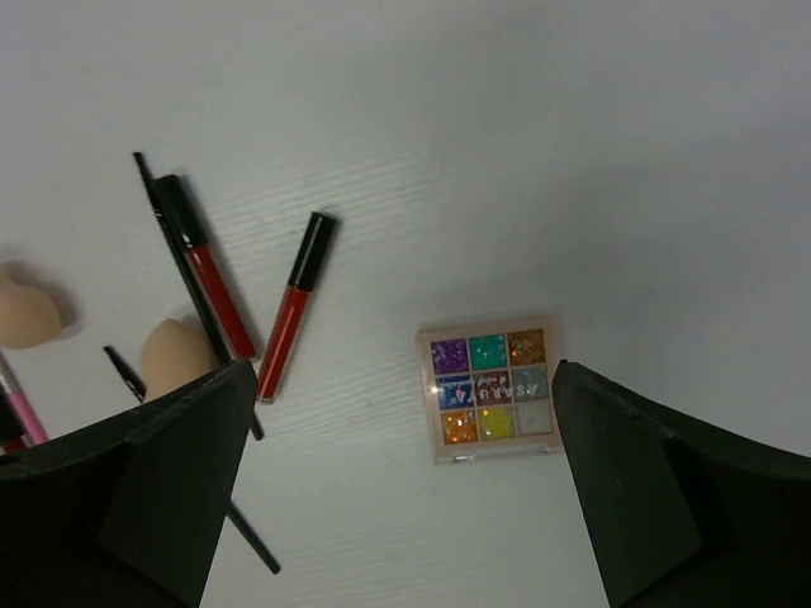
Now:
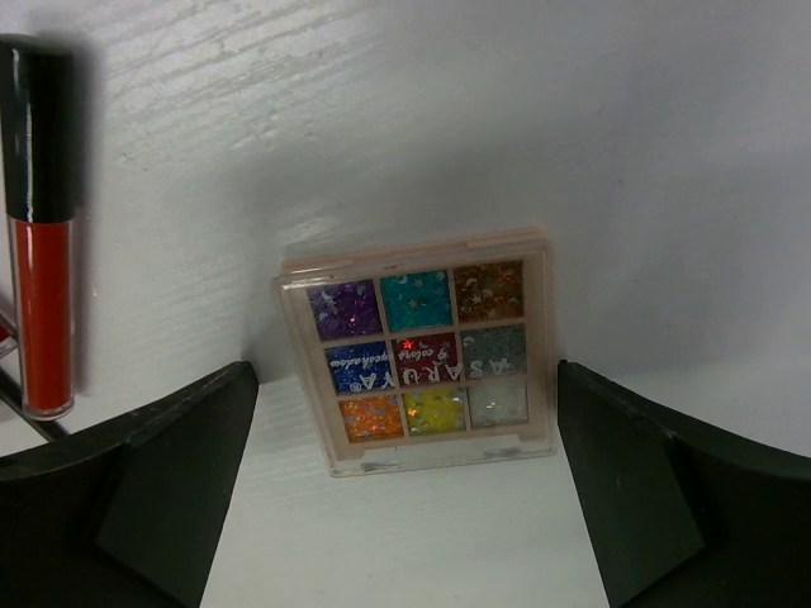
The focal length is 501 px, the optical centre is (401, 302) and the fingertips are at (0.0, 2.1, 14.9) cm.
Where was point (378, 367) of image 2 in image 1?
[465, 389]
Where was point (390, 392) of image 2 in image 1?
[471, 408]
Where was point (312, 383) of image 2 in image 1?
[427, 401]
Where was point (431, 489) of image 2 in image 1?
[493, 476]
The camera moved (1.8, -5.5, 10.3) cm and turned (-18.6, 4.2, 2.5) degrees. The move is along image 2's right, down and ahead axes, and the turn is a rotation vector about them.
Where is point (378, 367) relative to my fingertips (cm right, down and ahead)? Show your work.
In image 1: (465, 389)
Lens distortion: small
Without the rotation = (465, 389) rotated by (18.6, -4.2, -2.5) degrees = (428, 223)
Shift in y = 223 − 367 = -144 px
Pixels from centre = 223 − 302 = -79 px
Depth = (focal length × move down − pixels from centre × move ahead) ÷ shift = (501 × (-5.5) − (-79) × 10.3) ÷ (-144) = (-2755.5 − (-813.7)) ÷ (-144) = -1941.8 ÷ (-144) = 13.5 cm
Right of the camera = (x − centre x) × depth ÷ focal length = (378 − 401) × 13.5 ÷ 501 = -0.6 cm
Down from the camera = (y − centre y) × depth ÷ focal length = (367 − 302) × 13.5 ÷ 501 = 1.8 cm
From the fingertips = (right, down, depth) − fingertips = (-0.6, 1.8, 13.5) − (0.0, 2.1, 14.9) = (-0.6, -0.3, -1.4) cm
Between the fingers? maybe
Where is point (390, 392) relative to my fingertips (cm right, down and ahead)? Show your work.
In image 1: (471, 408)
Lens distortion: small
Without the rotation = (471, 408) rotated by (18.6, -4.2, -2.5) degrees = (434, 241)
Shift in y = 241 − 392 = -151 px
Pixels from centre = 241 − 302 = -61 px
Depth = (focal length × move down − pixels from centre × move ahead) ÷ shift = (501 × (-5.5) − (-61) × 10.3) ÷ (-151) = (-2755.5 − (-628.3)) ÷ (-151) = -2127.2 ÷ (-151) = 14.1 cm
Right of the camera = (x − centre x) × depth ÷ focal length = (390 − 401) × 14.1 ÷ 501 = -0.3 cm
Down from the camera = (y − centre y) × depth ÷ focal length = (392 − 302) × 14.1 ÷ 501 = 2.5 cm
From the fingertips = (right, down, depth) − fingertips = (-0.3, 2.5, 14.1) − (0.0, 2.1, 14.9) = (-0.3, 0.4, -0.8) cm
Between the fingers? yes
